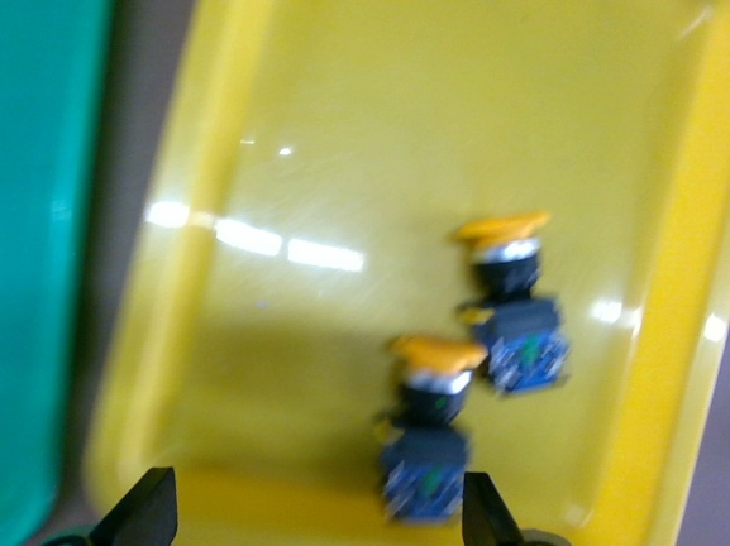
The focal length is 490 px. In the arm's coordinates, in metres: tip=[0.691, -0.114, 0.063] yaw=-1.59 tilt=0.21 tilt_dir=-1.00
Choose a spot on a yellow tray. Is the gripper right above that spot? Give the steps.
Yellow tray: at (343, 132)
Going straight down, the gripper lands at: (307, 434)
Offset right in the image ≈ 0.018 m
Offset up in the image ≈ 0.139 m
Image right, in the arm's axes = (cos(yaw), sin(yaw)) = (cos(-1.59), sin(-1.59)) = (-0.019, -1.000)
Image up, in the arm's axes = (-sin(yaw), cos(yaw)) = (1.000, -0.019)
Move = offset right * image right + offset up * image up = 0.018 * (-0.019, -1.000) + 0.139 * (1.000, -0.019) = (0.139, -0.021) m
Target = tip + move = (0.691, -0.114) + (0.139, -0.021) = (0.830, -0.135) m
Distance to move = sqrt(0.139^2 + (-0.021)^2) = 0.141 m
Lined up (within 0.02 m)? 0.141 >= 0.02, so no
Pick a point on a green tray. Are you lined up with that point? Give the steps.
Green tray: at (25, 60)
Going straight down, the gripper lands at: (307, 434)
Offset right in the image ≈ -0.114 m
Offset up in the image ≈ 0.164 m
Image right, in the arm's axes = (cos(yaw), sin(yaw)) = (cos(-1.59), sin(-1.59)) = (-0.019, -1.000)
Image up, in the arm's axes = (-sin(yaw), cos(yaw)) = (1.000, -0.019)
Move = offset right * image right + offset up * image up = -0.114 * (-0.019, -1.000) + 0.164 * (1.000, -0.019) = (0.166, 0.111) m
Target = tip + move = (0.691, -0.114) + (0.166, 0.111) = (0.857, -0.003) m
Distance to move = sqrt(0.166^2 + 0.111^2) = 0.200 m
Lined up (within 0.02 m)? 0.200 >= 0.02, so no
